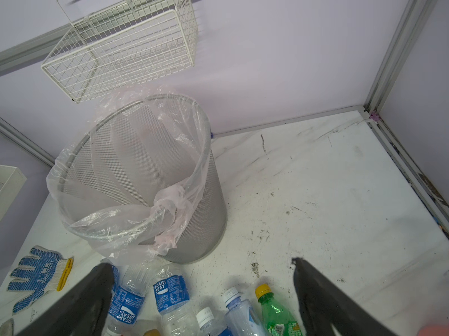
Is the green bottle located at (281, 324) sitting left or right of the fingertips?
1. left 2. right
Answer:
2.
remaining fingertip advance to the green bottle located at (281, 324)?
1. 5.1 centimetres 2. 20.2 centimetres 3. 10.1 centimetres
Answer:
3.
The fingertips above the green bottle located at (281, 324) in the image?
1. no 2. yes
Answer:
2.
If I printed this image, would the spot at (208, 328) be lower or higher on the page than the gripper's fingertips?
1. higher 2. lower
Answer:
2.
